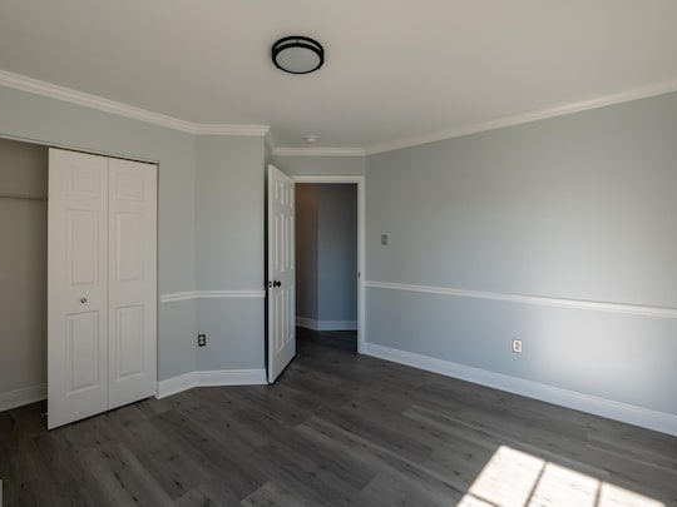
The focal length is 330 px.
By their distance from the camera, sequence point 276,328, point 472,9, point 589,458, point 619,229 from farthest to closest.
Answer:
1. point 276,328
2. point 619,229
3. point 589,458
4. point 472,9

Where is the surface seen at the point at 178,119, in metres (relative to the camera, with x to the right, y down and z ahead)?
(-1.45, -1.21, 2.92)

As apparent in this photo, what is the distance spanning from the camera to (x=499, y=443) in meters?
2.32

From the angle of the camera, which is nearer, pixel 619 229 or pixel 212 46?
pixel 212 46

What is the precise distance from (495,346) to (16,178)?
4.44 meters

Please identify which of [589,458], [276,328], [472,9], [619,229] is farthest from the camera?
[276,328]

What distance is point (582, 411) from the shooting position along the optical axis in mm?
2790

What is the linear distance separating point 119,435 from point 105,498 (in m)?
0.65

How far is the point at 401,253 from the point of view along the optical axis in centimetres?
377

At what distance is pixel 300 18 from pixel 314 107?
1.07 meters

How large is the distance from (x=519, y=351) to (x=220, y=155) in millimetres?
3302

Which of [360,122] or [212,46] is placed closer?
[212,46]

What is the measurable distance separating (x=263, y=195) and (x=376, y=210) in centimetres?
139

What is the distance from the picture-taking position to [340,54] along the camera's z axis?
6.45 feet

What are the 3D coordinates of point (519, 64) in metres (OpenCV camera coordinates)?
(1.14, -1.20, 2.17)

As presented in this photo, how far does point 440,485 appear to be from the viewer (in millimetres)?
1910

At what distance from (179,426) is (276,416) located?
72 centimetres

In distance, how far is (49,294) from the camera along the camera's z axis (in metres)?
2.30

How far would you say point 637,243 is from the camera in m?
2.60

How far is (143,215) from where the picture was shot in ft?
9.07

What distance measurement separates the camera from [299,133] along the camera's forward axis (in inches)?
132

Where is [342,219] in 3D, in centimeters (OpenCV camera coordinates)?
(5, -54, 530)
